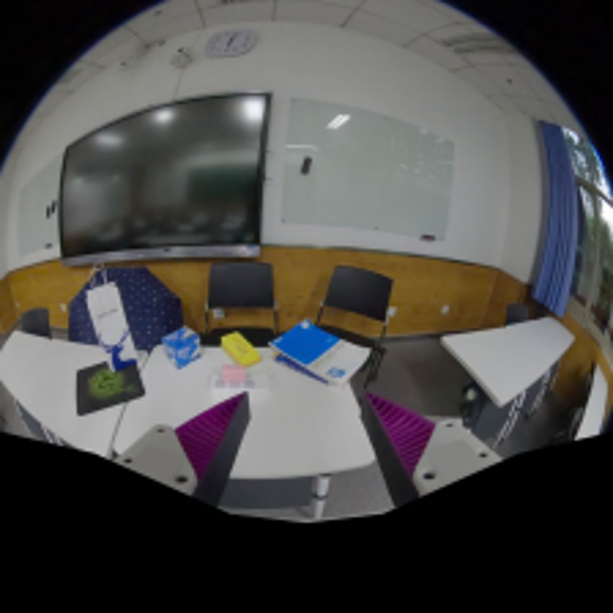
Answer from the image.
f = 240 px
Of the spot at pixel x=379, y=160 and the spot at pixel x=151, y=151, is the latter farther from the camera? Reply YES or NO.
NO

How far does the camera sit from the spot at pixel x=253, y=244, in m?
1.57 m

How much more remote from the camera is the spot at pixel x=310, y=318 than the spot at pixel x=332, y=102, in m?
0.81 m

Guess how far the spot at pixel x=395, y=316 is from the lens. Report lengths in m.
2.23 m

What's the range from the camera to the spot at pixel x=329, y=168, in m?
1.51 m

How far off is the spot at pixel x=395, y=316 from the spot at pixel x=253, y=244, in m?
1.49 m

